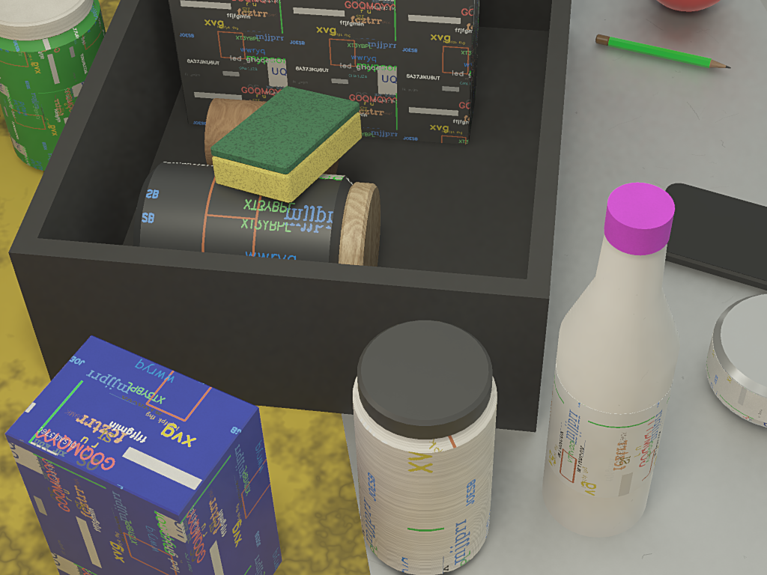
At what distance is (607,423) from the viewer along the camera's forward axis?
2.244 feet

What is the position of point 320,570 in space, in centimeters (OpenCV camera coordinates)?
(-3.5, 15.7, 75.4)

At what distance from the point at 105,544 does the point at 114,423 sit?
0.073 metres

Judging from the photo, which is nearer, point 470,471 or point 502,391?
point 470,471

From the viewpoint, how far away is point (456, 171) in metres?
0.962

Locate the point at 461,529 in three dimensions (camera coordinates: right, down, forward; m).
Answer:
(0.041, 0.128, 0.717)

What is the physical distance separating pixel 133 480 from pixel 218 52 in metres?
0.411

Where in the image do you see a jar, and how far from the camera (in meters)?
(425, 445), 0.656 meters

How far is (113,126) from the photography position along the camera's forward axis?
0.880m

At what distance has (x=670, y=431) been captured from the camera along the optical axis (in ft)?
2.657

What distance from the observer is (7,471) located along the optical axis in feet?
2.636

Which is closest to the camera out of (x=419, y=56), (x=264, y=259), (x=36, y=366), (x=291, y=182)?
(x=264, y=259)

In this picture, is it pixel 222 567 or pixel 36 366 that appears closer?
pixel 222 567

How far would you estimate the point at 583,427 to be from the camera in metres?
0.694

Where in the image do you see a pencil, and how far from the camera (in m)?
(658,52), 1.043 m

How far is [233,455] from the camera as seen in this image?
0.645 m

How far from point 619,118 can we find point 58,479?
0.527 m

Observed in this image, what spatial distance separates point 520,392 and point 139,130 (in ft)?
1.103

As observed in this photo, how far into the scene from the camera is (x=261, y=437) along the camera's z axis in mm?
669
